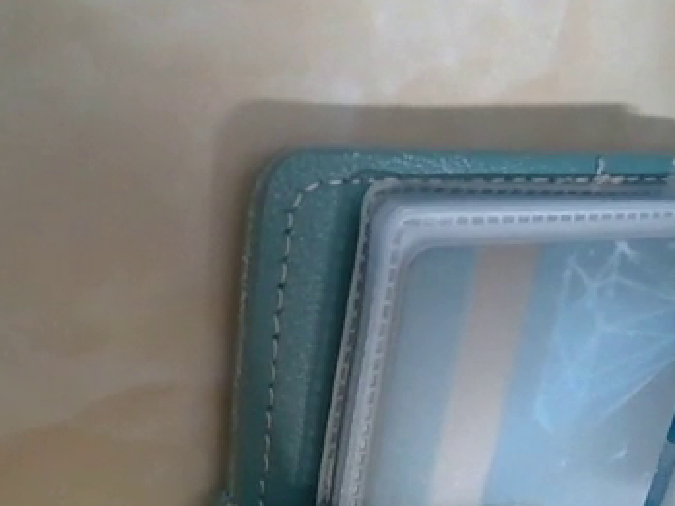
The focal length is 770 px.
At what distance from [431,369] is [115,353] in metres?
0.035

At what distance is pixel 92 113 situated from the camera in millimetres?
70

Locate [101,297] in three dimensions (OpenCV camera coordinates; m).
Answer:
(-0.024, 0.004, 0.075)

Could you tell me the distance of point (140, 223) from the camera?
0.075m

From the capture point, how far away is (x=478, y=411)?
3.66 inches

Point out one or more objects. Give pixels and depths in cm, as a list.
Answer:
- card holder (297, 295): 8.1 cm

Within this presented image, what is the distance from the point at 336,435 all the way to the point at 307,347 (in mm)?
12

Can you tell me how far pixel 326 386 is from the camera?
0.278 feet

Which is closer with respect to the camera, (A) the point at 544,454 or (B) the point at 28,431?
(B) the point at 28,431

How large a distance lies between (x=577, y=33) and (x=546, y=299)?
0.033m

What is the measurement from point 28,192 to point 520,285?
0.178 feet

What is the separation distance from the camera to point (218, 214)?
8.0cm

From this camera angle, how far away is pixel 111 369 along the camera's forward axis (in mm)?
78

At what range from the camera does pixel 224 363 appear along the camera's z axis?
3.35 inches

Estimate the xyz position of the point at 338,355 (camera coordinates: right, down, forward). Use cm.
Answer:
(0.0, 1.1, 8.4)

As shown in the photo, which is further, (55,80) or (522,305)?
(522,305)

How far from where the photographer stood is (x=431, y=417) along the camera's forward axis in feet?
0.294
